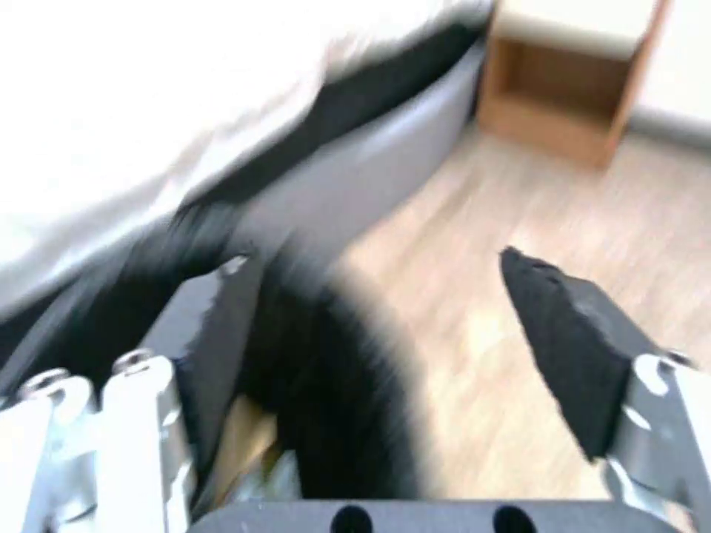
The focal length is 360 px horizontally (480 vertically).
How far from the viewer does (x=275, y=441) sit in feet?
1.295

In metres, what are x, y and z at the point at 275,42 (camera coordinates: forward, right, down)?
(0.516, -0.116, -0.243)

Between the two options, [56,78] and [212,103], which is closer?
[56,78]

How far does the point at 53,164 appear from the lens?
359 millimetres

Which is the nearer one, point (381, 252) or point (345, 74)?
point (345, 74)

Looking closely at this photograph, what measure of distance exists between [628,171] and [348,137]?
93.8cm

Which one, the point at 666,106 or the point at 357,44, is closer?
the point at 357,44

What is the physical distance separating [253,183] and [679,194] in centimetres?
118.7

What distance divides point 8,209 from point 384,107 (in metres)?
0.694

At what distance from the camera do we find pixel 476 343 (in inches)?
28.14

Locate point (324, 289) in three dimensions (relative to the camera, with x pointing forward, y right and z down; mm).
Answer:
(309, -27, 14)

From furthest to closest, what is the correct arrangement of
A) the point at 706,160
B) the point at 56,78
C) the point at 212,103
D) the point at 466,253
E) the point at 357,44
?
the point at 706,160
the point at 466,253
the point at 357,44
the point at 212,103
the point at 56,78

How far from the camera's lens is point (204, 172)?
50.2 centimetres

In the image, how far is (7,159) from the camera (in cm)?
33.2

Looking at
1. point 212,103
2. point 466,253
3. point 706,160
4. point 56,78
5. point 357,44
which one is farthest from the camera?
point 706,160

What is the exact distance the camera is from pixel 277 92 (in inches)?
21.27

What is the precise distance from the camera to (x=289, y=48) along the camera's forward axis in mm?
535

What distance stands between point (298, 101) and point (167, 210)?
0.238 meters

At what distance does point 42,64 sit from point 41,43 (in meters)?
0.014

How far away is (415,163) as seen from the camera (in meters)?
0.981

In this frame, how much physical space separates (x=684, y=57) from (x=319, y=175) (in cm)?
113.9

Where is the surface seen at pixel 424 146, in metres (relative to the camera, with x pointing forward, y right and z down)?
(0.984, 0.186, -0.249)

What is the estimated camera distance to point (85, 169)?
38.2cm
